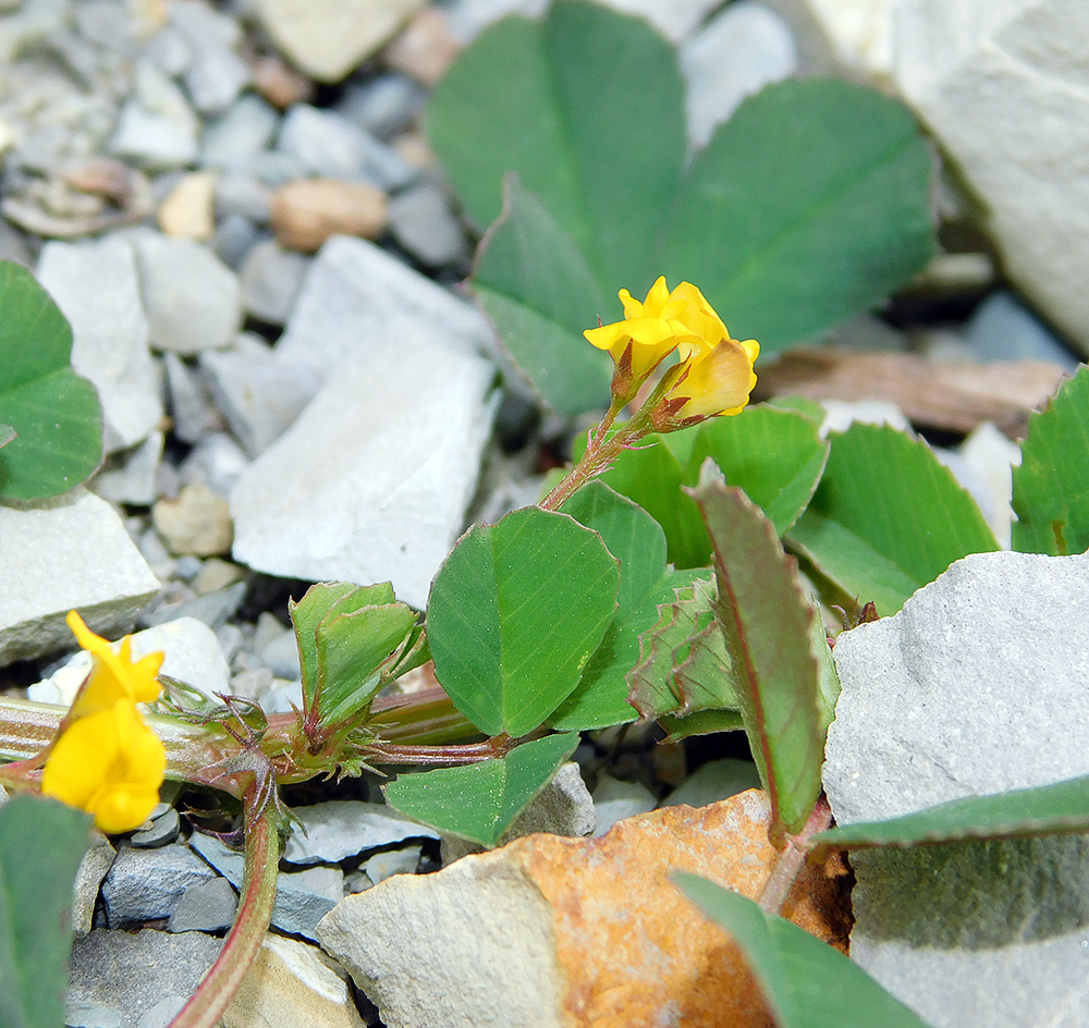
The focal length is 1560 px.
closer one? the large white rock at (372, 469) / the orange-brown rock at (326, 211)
The large white rock.

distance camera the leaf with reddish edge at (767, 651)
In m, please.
0.076 meters.

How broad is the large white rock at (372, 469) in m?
0.013 meters.

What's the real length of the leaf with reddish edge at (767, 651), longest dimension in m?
0.017 meters.

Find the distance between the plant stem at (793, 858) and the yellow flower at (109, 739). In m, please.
0.035 meters.

